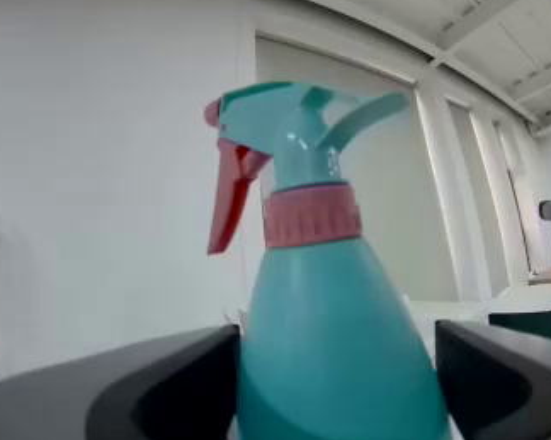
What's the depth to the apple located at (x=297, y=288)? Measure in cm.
There isn't an apple in this view.
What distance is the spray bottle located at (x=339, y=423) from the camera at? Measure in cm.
about 7 centimeters
